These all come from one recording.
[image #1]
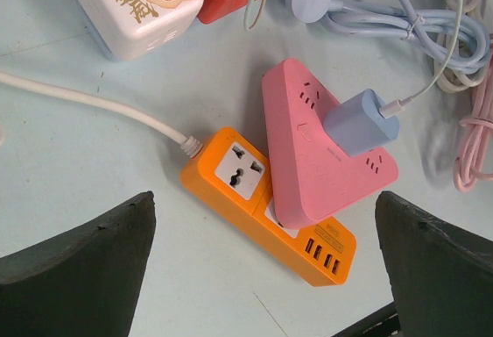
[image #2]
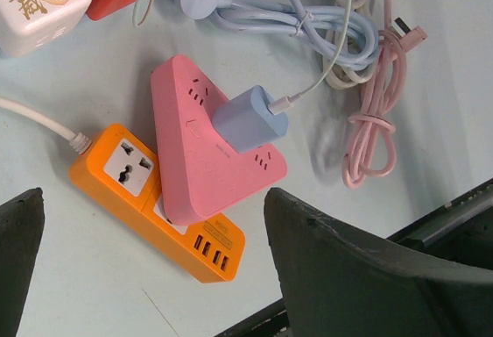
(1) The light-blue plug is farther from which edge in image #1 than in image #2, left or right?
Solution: Left
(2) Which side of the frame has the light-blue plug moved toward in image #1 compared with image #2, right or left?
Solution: Right
